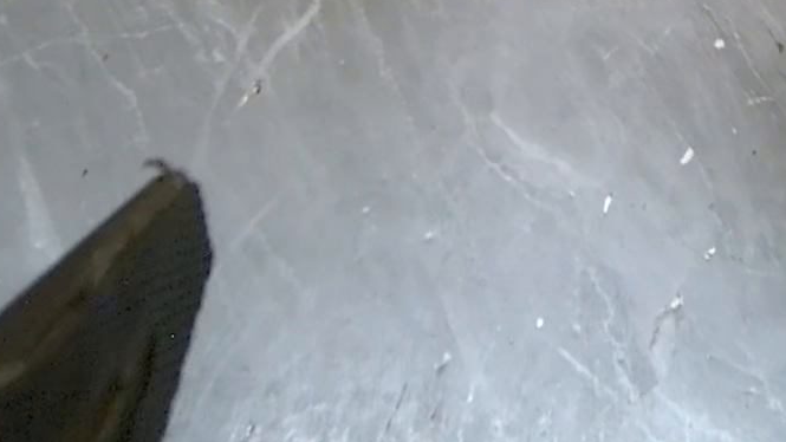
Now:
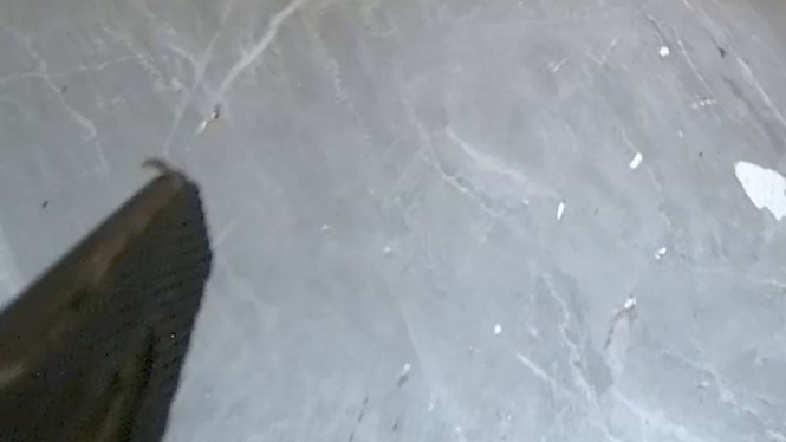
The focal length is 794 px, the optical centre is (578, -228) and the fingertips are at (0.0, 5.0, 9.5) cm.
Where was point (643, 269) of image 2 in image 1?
[691, 268]
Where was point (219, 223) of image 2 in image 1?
[255, 205]
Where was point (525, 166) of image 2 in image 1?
[571, 156]
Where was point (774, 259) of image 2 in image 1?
out of view
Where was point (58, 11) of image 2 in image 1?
out of view
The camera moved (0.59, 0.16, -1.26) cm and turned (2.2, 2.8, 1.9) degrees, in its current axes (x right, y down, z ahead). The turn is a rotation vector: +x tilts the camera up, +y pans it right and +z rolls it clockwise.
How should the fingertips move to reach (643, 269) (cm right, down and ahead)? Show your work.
Match in image 1: (691, 268)
Lens distortion: small
With the camera's turn undone = (691, 268) rotated by (-2.2, -2.8, -1.9) degrees = (671, 305)
Parallax in y = 305 - 269 = 36 px
Pixels from centre = 305 - (-228) = 533 px
Depth = (focal length * move down - pixels from centre * move ahead) / parallax = (794 * 0.16 - 533 * (-1.26)) / 36 = (127.04 - (-671.58)) / 36 = 798.62 / 36 = 22.2 cm
Right of the camera ≈ 1.8 cm
Down from the camera ≈ 13.0 cm
Offset = (right, down, depth) - fingertips = (1.8, 13.0, 22.2) - (0.0, 5.0, 9.5) = (1.8, 8.0, 12.7) cm
Would the fingertips close on that exact spot? no
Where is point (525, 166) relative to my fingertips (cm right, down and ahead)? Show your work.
Match in image 1: (571, 156)
Lens distortion: small
With the camera's turn undone = (571, 156) rotated by (-2.2, -2.8, -1.9) degrees = (545, 196)
Parallax in y = 196 - 166 = 30 px
Pixels from centre = 196 - (-228) = 424 px
Depth = (focal length * move down - pixels from centre * move ahead) / parallax = (794 * 0.16 - 424 * (-1.26)) / 30 = (127.04 - (-534.24)) / 30 = 661.28 / 30 = 22.0 cm
Right of the camera ≈ -1.5 cm
Down from the camera ≈ 10.2 cm
Offset = (right, down, depth) - fingertips = (-1.5, 10.2, 22.0) - (0.0, 5.0, 9.5) = (-1.5, 5.2, 12.5) cm
Would the fingertips close on that exact spot? no
